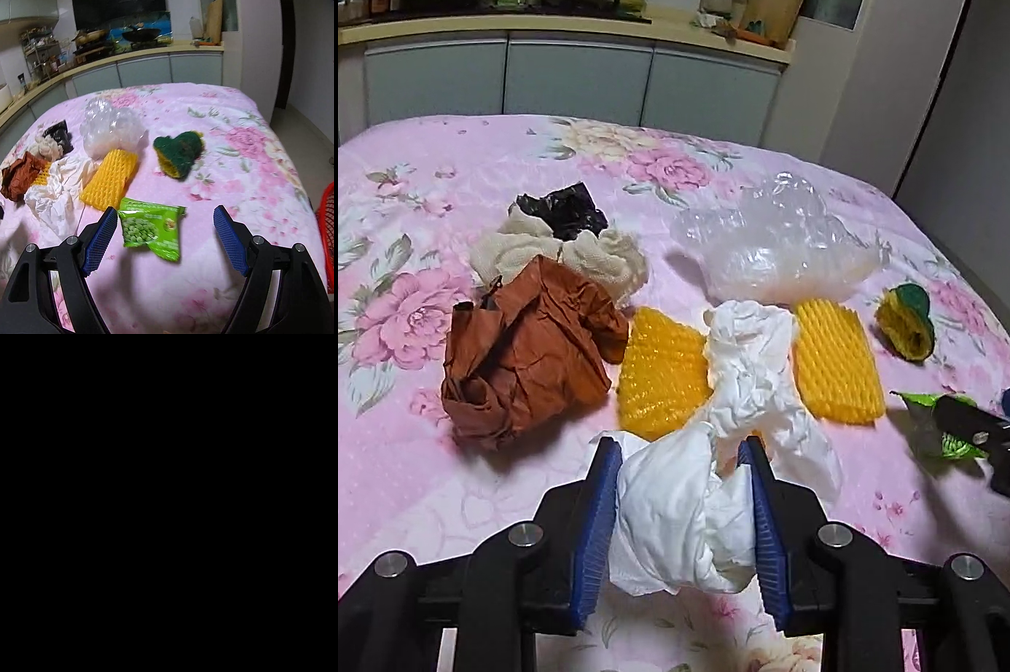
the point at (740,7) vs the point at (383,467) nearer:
the point at (383,467)
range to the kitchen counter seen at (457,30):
77.0 centimetres
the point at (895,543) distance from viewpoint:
17.1 centimetres
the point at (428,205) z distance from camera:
28.1 centimetres
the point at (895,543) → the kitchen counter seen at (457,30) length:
116.5 centimetres
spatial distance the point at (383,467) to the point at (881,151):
124.8 centimetres
